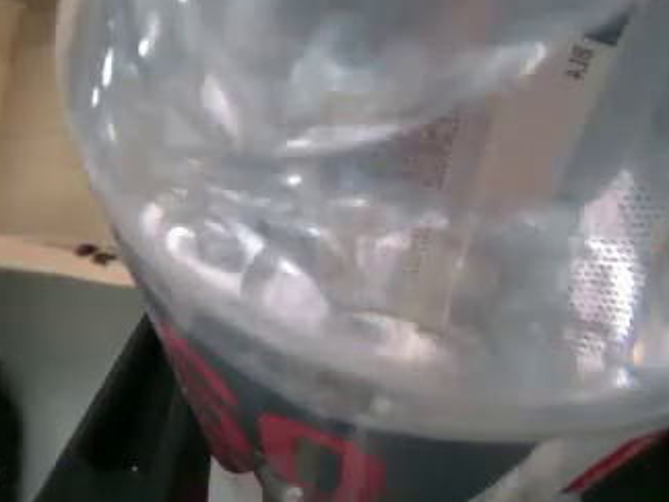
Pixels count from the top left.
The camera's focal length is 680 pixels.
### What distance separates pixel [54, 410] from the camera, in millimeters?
1797mm

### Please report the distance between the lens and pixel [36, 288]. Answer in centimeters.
191.3cm

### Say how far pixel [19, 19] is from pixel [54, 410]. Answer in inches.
46.6in

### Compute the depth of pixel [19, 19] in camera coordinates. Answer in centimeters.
95.0cm

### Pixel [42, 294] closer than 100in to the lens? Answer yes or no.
Yes

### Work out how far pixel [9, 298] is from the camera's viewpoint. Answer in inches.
78.1in

